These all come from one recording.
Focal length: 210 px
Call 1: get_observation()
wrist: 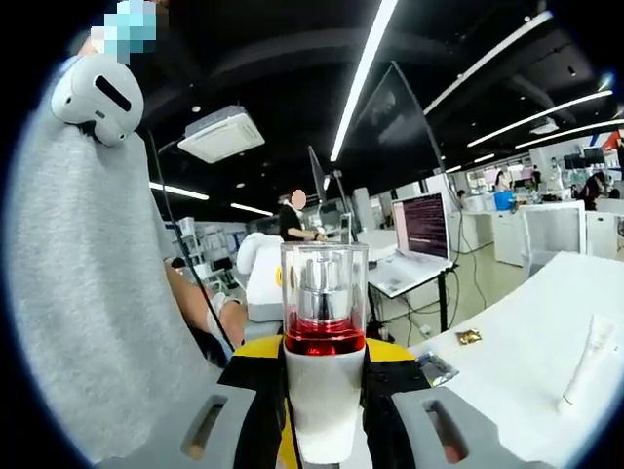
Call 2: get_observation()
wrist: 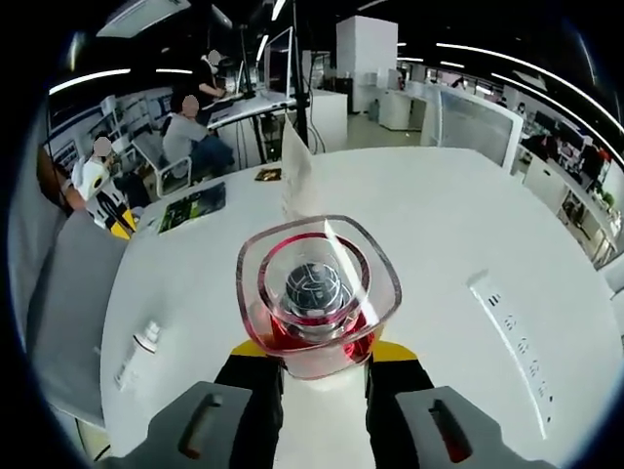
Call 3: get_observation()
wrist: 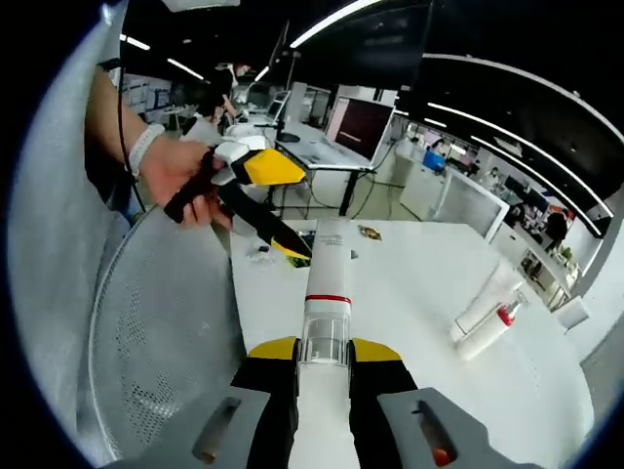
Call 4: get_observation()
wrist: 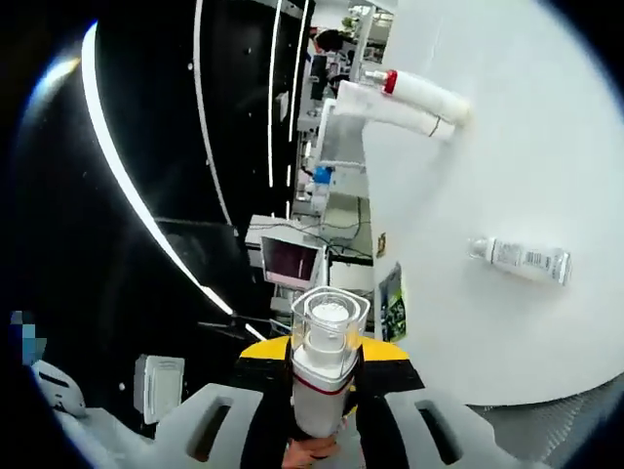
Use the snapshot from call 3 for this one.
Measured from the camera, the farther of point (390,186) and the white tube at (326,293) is point (390,186).
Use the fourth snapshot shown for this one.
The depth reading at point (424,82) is one hundred eighty-five millimetres.
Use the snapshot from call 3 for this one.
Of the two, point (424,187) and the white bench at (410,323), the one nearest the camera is the white bench at (410,323).
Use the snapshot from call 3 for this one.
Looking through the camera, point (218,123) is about one thousand two hundred twenty-two millimetres away.
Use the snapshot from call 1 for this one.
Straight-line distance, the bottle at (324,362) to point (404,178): six hundred seventy-two millimetres.
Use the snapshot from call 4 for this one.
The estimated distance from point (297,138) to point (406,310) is six thousand nine millimetres.
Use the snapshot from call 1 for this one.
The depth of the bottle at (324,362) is seventy-seven millimetres.
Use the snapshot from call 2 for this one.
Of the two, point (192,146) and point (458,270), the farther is point (192,146).
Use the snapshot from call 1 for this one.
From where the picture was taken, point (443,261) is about six hundred six millimetres away.
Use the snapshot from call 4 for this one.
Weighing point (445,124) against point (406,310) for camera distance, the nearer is point (445,124).
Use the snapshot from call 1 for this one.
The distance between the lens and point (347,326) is eighty millimetres.
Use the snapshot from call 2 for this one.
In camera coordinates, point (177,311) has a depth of two hundred six millimetres.
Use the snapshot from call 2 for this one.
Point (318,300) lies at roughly seventy-one millimetres from the camera.
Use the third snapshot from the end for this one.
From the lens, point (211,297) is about two hundred twenty-four millimetres away.
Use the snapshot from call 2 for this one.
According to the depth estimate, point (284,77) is four hundred thirty-six millimetres from the camera.
